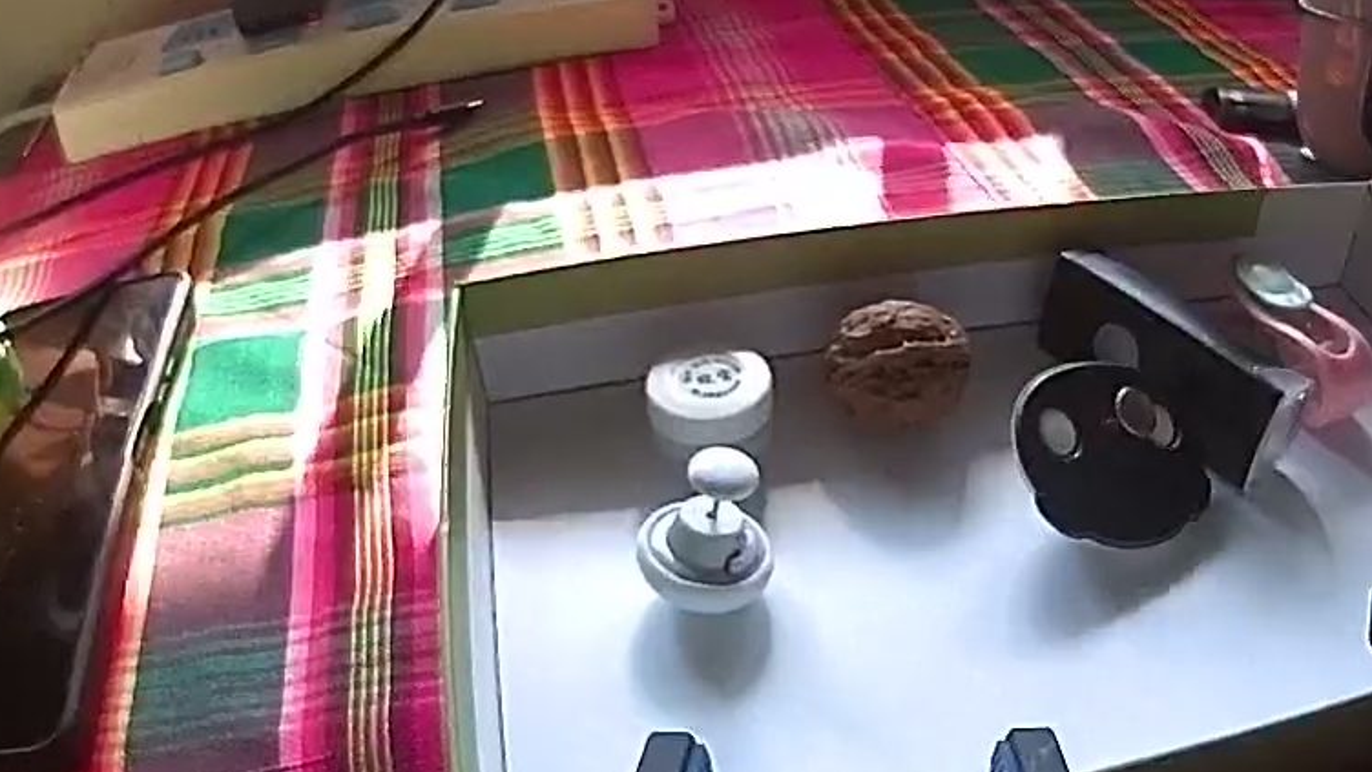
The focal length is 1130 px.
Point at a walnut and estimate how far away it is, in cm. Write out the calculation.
Position in the image: (894, 362)
Opposite edges: (823, 365), (969, 365)
Apparent size = 969 - 823 = 146 px
Real size ≈ 3.2 cm
Depth = focal length × real size / apparent size = 1130 × 3.2 / 146 = 24.8 cm
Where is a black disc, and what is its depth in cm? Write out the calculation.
Position in the image: (1106, 460)
Opposite edges: (1045, 370), (1158, 543)
Apparent size = √((1158 - 1045)² + (543 - 370)²) = 207 px
Real size ≈ 4.3 cm
Depth = focal length × real size / apparent size = 1130 × 4.3 / 207 = 23.5 cm
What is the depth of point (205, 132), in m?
0.380
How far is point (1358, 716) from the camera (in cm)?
16.5
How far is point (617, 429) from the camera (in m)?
0.254
